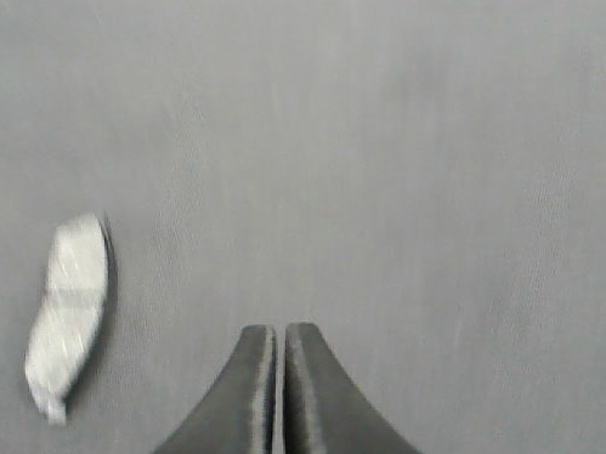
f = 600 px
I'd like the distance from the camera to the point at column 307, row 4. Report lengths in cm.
Approximately 46.4 centimeters.
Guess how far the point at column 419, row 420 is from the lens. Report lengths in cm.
About 30.4 centimeters from the camera.
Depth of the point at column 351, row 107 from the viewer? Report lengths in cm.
Close to 40.9 centimeters.
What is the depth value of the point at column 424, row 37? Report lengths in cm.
About 44.2 centimeters from the camera.
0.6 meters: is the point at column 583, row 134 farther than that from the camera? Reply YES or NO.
NO
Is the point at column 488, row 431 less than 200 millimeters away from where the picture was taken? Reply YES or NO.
NO
